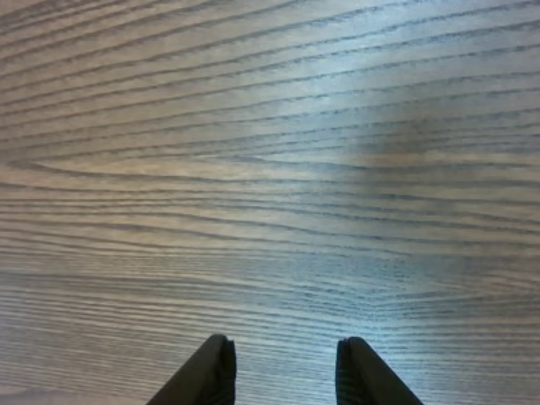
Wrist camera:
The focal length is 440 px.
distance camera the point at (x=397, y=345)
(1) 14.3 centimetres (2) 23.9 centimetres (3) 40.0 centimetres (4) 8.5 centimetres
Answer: 2
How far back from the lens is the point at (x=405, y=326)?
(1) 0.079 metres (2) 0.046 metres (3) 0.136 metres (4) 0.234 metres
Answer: 4
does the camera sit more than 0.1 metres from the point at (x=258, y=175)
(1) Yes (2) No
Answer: 1
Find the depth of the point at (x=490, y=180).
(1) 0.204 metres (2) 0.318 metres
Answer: 1
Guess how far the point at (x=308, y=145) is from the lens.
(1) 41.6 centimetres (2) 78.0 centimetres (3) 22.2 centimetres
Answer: 3
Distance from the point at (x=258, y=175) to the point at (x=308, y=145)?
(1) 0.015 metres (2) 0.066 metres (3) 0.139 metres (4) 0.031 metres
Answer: 4
